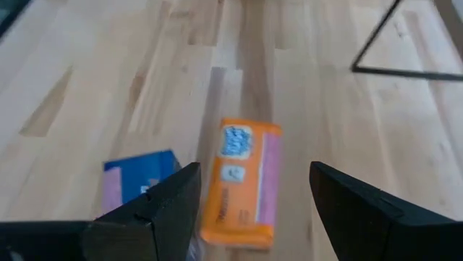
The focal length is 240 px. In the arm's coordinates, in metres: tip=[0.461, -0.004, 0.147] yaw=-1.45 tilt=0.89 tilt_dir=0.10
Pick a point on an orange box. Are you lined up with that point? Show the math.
Orange box: at (239, 181)
Going straight down, the gripper lands at: (253, 186)
Offset right in the image ≈ -0.008 m
Offset up in the image ≈ 0.003 m
Image right, in the arm's axes = (cos(yaw), sin(yaw)) = (cos(-1.45), sin(-1.45)) = (0.121, -0.993)
Image up, in the arm's axes = (-sin(yaw), cos(yaw)) = (0.993, 0.121)
Move = offset right * image right + offset up * image up = -0.008 * (0.121, -0.993) + 0.003 * (0.993, 0.121) = (0.002, 0.008) m
Goal = tip + move = (0.461, -0.004) + (0.002, 0.008) = (0.463, 0.004) m
Length of the move = sqrt(0.002^2 + 0.008^2) = 0.008 m
Lined up (within 0.02 m)? 0.008 < 0.02, so yes
